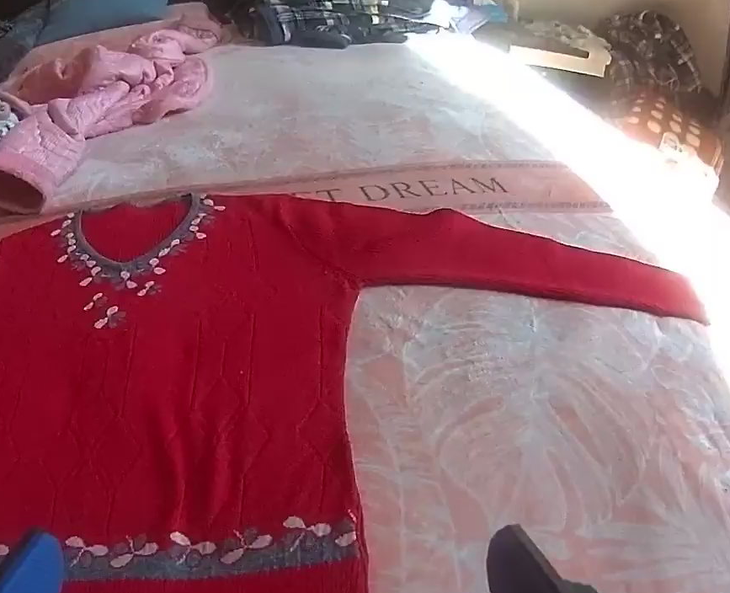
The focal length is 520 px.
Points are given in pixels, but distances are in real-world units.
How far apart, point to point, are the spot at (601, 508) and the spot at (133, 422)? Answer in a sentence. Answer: The spot at (601, 508) and the spot at (133, 422) sit about 286 millimeters from each other.
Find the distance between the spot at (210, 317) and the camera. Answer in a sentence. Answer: The distance from the camera to the spot at (210, 317) is 371 millimeters.
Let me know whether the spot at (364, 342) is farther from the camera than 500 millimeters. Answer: No.
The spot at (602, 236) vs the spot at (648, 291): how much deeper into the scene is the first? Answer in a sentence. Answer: Seen from the camera, the spot at (602, 236) lies further off than the spot at (648, 291) by about 76 millimeters.
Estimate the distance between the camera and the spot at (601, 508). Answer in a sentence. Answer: The picture puts the spot at (601, 508) at a depth of 260 millimeters.
